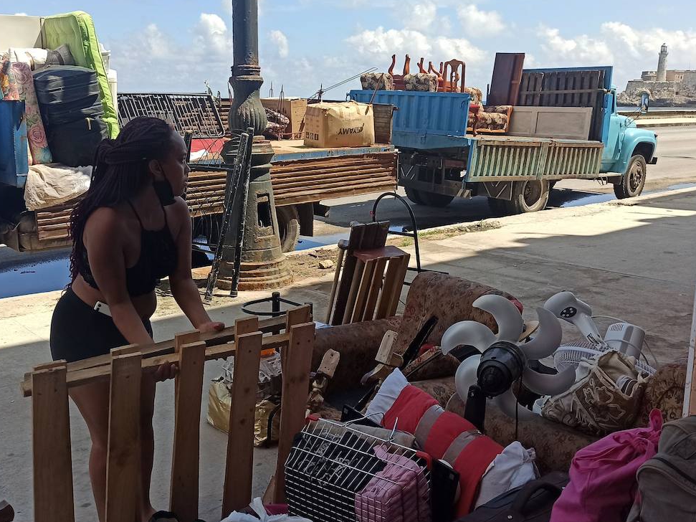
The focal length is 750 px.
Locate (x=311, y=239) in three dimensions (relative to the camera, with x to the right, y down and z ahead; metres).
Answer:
(-0.55, -0.32, 11.16)

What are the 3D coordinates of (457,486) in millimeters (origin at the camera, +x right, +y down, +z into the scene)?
(431, 888, 2983)

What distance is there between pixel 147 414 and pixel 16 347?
3.30m

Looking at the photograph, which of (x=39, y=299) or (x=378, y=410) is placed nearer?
(x=378, y=410)

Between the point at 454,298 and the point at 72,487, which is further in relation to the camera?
the point at 454,298

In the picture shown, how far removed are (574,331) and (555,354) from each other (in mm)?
2562

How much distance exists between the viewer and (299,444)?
303cm

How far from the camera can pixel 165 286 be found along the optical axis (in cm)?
766

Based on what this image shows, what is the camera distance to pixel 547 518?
272 centimetres

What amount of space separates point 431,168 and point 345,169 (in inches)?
127

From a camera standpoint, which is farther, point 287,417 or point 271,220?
point 271,220

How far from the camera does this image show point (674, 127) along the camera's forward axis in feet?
126

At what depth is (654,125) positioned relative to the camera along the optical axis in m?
37.0

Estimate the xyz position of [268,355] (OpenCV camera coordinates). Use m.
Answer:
(-0.51, 0.60, 4.76)

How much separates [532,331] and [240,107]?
3.94 m

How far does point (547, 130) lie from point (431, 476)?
12.6 meters

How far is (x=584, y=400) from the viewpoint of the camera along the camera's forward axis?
3.23 meters

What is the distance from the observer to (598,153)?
46.4 feet

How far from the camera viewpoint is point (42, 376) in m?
2.34

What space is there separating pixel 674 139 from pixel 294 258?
88.6ft

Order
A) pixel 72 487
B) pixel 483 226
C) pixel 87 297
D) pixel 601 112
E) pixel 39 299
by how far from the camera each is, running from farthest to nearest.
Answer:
pixel 601 112 > pixel 483 226 > pixel 39 299 > pixel 87 297 > pixel 72 487

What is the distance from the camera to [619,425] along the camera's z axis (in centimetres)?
314

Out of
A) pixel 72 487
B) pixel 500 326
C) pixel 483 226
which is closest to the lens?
pixel 72 487
